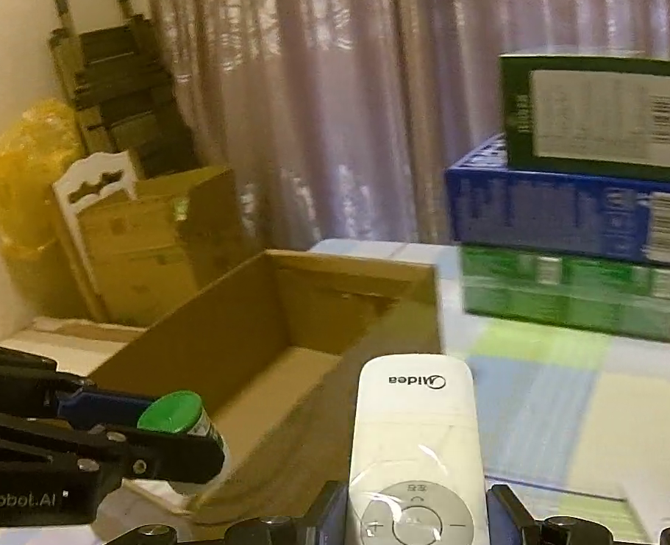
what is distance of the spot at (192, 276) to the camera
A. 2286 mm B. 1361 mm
B.
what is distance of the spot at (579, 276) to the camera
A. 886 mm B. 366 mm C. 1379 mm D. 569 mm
D.
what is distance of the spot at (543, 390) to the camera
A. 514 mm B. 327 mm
A.
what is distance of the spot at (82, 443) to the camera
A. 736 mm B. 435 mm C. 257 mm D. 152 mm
D.
